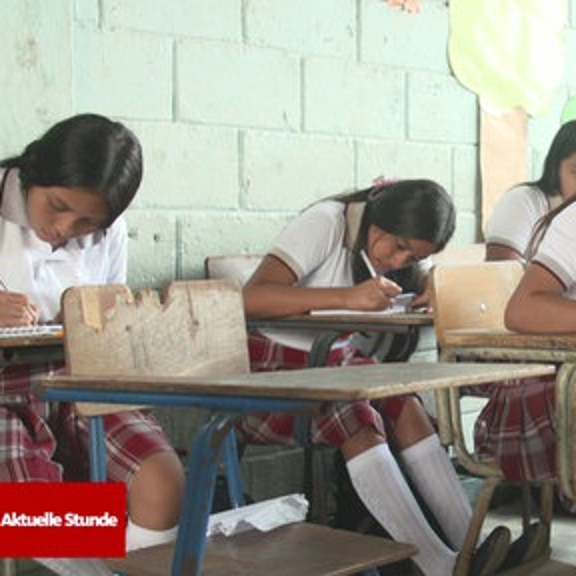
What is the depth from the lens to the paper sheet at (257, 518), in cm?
178.9
